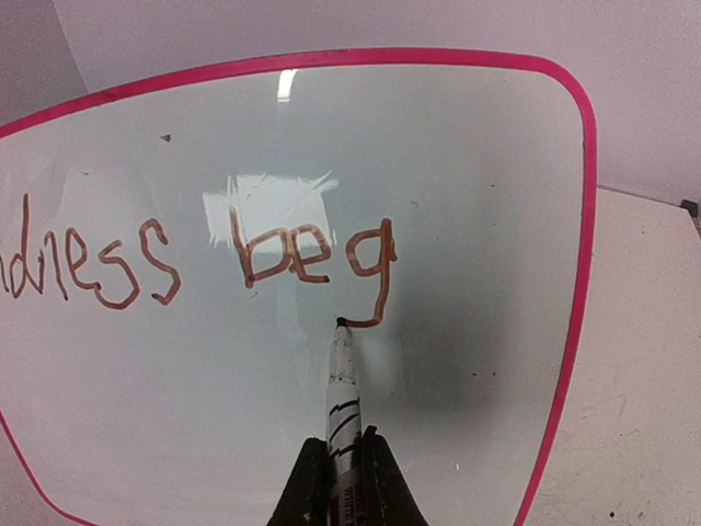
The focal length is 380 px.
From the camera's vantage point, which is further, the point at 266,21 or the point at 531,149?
the point at 266,21

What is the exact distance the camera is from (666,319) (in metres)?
0.289

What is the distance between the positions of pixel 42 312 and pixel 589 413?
385mm

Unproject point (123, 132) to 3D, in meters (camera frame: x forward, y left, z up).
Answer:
(0.126, 0.086, 0.052)

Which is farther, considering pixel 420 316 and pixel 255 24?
pixel 255 24

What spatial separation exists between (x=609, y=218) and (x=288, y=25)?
495mm

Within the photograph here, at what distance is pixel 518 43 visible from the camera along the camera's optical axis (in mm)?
369

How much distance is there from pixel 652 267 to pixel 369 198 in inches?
15.95

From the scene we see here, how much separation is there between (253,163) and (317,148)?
23 millimetres

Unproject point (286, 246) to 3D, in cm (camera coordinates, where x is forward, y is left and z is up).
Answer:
(13.3, 2.0, 0.6)

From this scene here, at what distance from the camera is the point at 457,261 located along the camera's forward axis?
0.129 m

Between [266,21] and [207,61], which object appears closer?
[266,21]

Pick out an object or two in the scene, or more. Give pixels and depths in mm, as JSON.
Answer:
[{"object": "white marker", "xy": [342, 384], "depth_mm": 111}]

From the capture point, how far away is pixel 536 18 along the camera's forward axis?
0.336 meters

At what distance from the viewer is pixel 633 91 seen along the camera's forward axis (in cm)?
34.4

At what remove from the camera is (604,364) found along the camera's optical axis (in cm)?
27.5

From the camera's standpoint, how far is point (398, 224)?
5.04 inches

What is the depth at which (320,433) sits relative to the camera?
0.501ft
